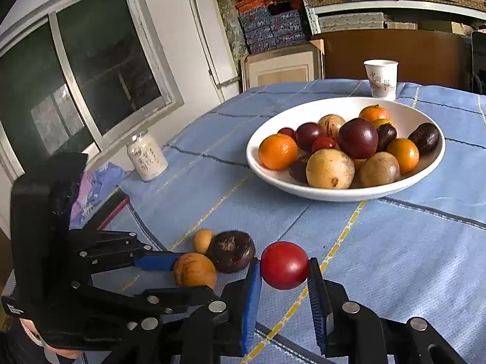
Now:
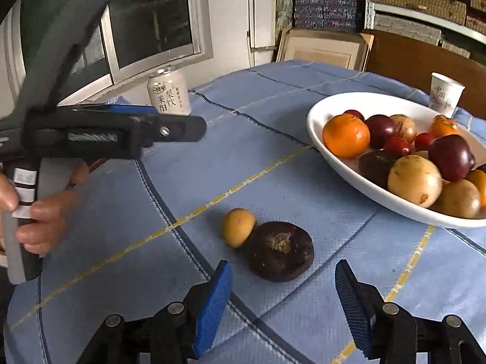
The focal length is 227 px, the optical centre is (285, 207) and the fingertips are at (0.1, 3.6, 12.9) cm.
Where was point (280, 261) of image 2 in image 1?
[228, 256]
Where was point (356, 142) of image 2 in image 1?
[282, 154]
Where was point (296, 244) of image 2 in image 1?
[238, 243]
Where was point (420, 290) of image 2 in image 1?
[351, 257]
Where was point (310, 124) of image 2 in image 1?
[248, 151]
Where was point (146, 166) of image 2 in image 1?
[140, 216]
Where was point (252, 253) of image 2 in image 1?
[211, 256]
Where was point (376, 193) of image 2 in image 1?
[298, 191]
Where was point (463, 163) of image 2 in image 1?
[367, 140]
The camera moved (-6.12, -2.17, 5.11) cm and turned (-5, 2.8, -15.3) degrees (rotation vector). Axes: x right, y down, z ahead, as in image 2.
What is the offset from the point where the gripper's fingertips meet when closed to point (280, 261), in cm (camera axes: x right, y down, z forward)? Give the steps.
Match in image 1: (228, 256)
Lens distortion: small
With the camera's turn undone = (228, 256) rotated by (5, -2.8, 15.3) degrees = (209, 218)
Shift in x = 209 − 280 = -71 px
Pixels from centre = 209 − 285 = -76 px
Depth = (focal length × move right − pixels from centre × move ahead) / shift = (227 × (-6.12) − (-76) × 5.11) / (-71) = (-1389.24 − (-388.36)) / (-71) = -1000.88 / (-71) = 14.1 cm
Right of the camera = (x − centre x) × depth / focal length = (280 − 285) × 14.1 / 227 = -0.3 cm
Down from the camera = (y − centre y) × depth / focal length = (261 − 207) × 14.1 / 227 = 3.4 cm
Offset = (right, down, depth) − fingertips = (-0.3, 3.4, 14.1) − (0.1, 3.6, 12.9) = (-0.4, -0.2, 1.2) cm
Between the fingers? maybe
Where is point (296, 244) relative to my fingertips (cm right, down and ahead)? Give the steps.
Match in image 1: (238, 243)
Lens distortion: small
With the camera's turn undone = (238, 243) rotated by (5, -2.8, 15.3) degrees = (222, 208)
Shift in x = 222 − 296 = -74 px
Pixels from centre = 222 − 285 = -63 px
Depth = (focal length × move right − pixels from centre × move ahead) / shift = (227 × (-6.12) − (-63) × 5.11) / (-74) = (-1389.24 − (-321.93)) / (-74) = -1067.31 / (-74) = 14.4 cm
Right of the camera = (x − centre x) × depth / focal length = (296 − 285) × 14.4 / 227 = 0.7 cm
Down from the camera = (y − centre y) × depth / focal length = (244 − 207) × 14.4 / 227 = 2.3 cm
Offset = (right, down, depth) − fingertips = (0.7, 2.3, 14.4) − (0.1, 3.6, 12.9) = (0.6, -1.3, 1.5) cm
Between the fingers? no
